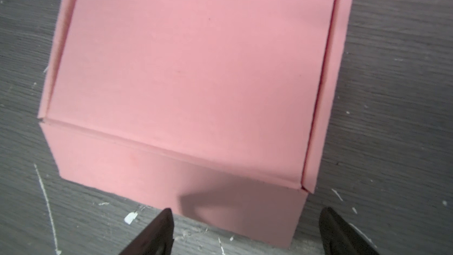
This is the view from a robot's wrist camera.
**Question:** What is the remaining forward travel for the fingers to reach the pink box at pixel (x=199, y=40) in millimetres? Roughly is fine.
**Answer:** approximately 37 mm

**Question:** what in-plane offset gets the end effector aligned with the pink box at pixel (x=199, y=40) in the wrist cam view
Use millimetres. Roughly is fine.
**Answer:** left by 24 mm; up by 77 mm

